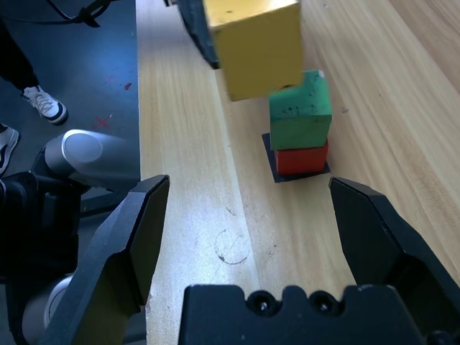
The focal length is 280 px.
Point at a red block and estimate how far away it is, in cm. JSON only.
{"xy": [302, 160], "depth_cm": 22.3}
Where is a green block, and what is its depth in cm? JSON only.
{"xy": [301, 116], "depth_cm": 17.8}
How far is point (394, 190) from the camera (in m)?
0.22
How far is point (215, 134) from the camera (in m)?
0.28
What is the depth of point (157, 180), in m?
0.12
